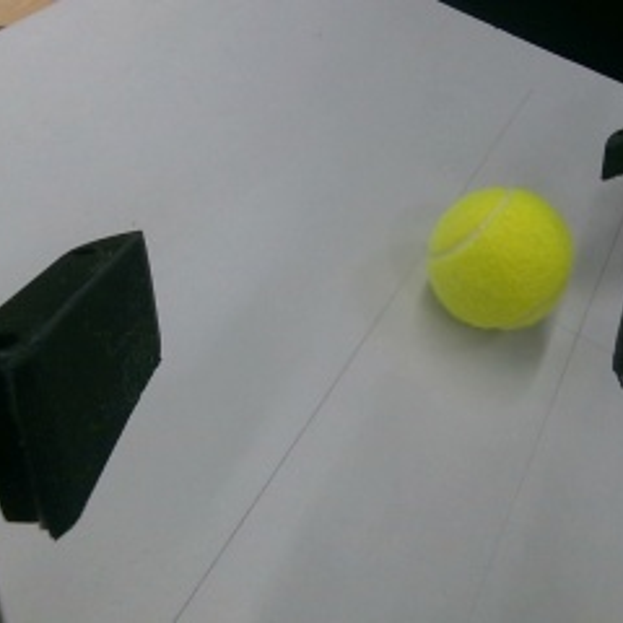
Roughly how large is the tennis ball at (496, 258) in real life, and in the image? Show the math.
Physical size ≈ 6.3 cm
Edges: (429, 258), (572, 258)
Size in the image = 572 − 429 = 143 px
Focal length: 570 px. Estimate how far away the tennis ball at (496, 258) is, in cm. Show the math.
Distance = focal length × physical size / size in the image = 570 × 6.3 / 143 = 25.1 cm
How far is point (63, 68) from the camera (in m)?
0.341
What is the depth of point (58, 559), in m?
0.199
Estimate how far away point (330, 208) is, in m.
0.315
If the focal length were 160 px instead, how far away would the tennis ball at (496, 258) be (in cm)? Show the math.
Distance = focal length × physical size / size in the image = 160 × 6.3 / 143 = 7.0 cm
